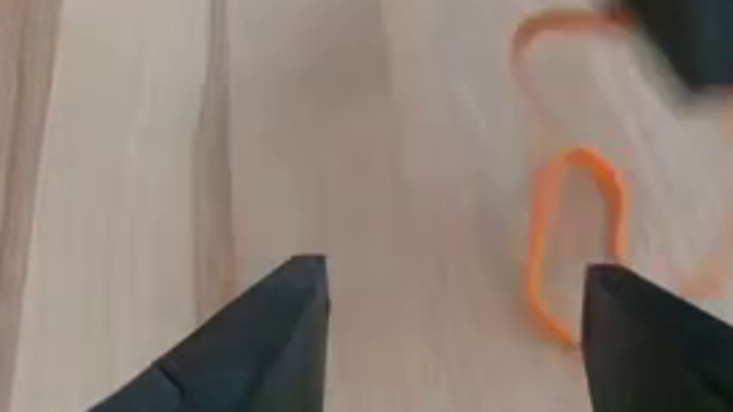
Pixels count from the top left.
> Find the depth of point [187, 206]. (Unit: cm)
21.9
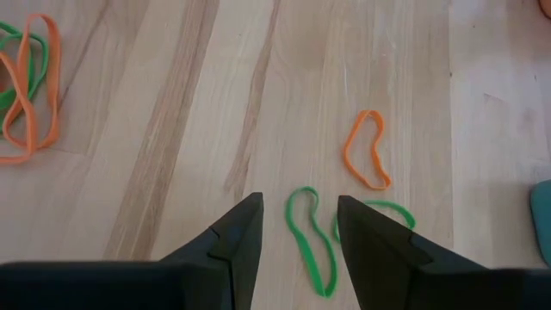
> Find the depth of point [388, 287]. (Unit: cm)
6.8
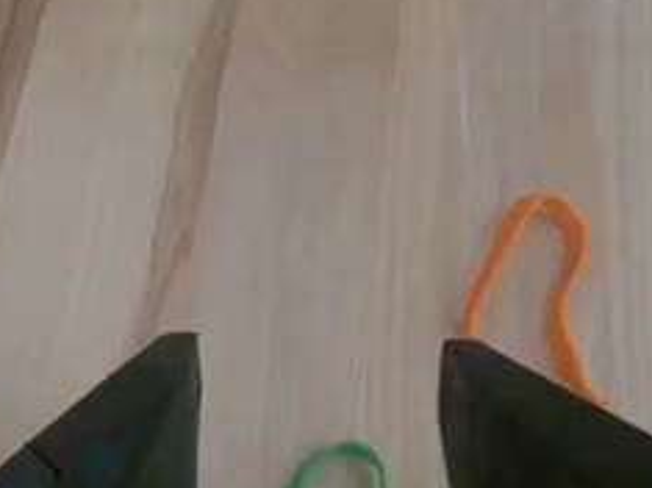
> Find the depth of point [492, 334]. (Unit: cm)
23.7
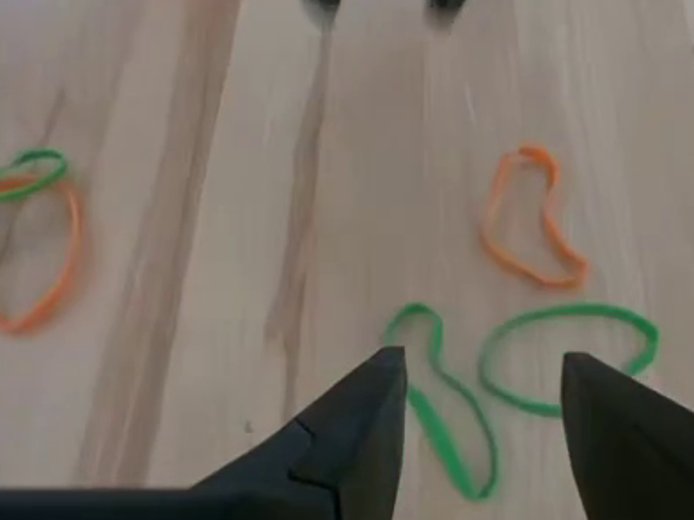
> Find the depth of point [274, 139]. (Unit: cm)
26.6
